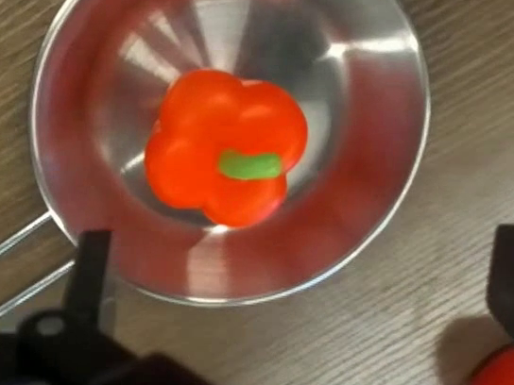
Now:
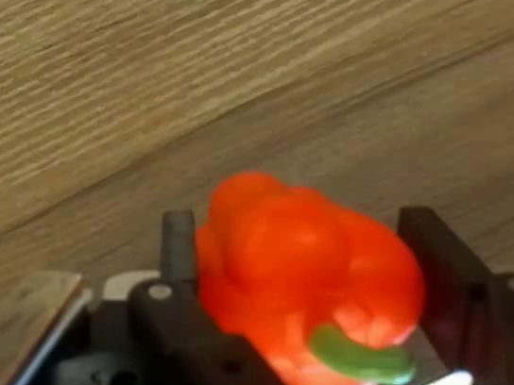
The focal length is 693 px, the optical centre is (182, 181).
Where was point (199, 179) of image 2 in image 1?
out of view
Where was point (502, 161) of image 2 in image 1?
out of view
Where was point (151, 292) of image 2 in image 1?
on the gripper
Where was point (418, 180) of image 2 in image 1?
out of view
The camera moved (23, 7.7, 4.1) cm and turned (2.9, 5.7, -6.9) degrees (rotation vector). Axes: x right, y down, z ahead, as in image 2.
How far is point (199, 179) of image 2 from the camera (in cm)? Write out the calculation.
Match in image 1: out of view, so can't triangulate
Depth by eye ≈ 29.1 cm
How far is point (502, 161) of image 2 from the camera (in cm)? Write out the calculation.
Match in image 1: out of view, so can't triangulate
Depth by eye ≈ 31.1 cm
